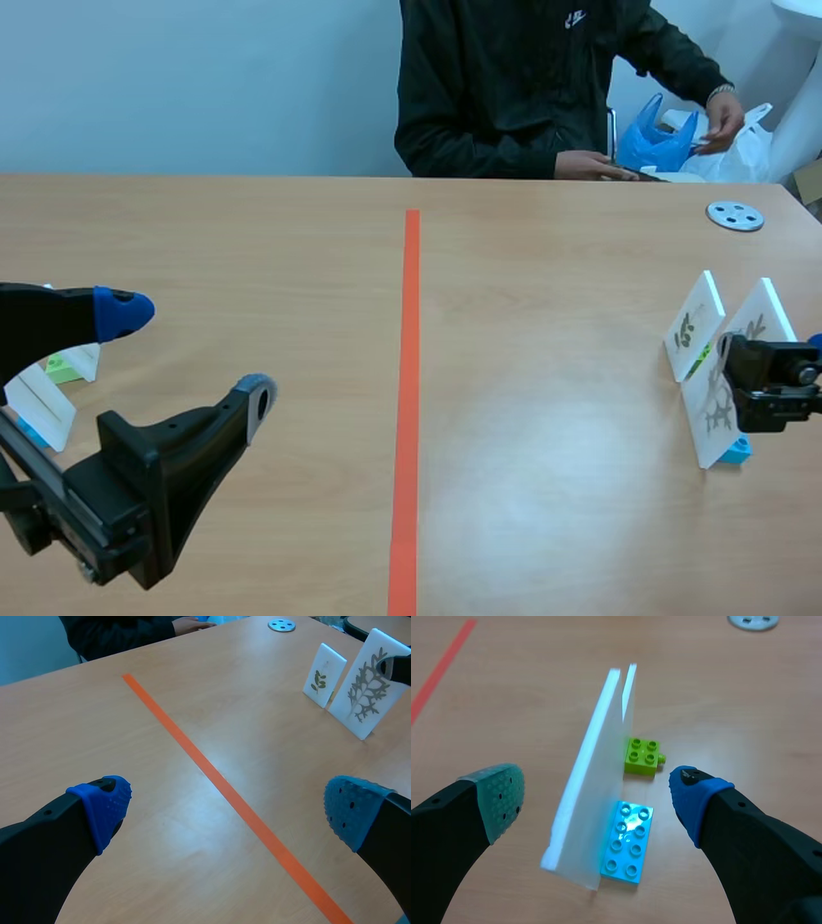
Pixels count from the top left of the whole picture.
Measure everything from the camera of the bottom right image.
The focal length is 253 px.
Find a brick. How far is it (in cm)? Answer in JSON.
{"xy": [628, 842], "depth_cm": 20.8}
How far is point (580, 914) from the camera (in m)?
0.205
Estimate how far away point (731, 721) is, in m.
0.303
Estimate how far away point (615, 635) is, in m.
0.402
